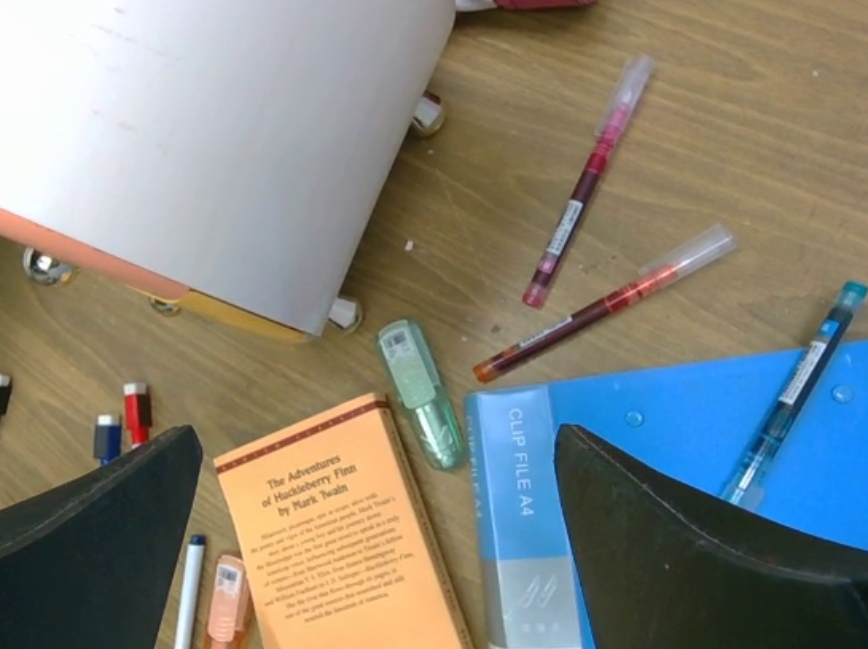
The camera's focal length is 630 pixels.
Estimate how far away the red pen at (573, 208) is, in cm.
32.6
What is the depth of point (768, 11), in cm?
31.1
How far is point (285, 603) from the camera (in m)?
0.342
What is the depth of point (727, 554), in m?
0.072
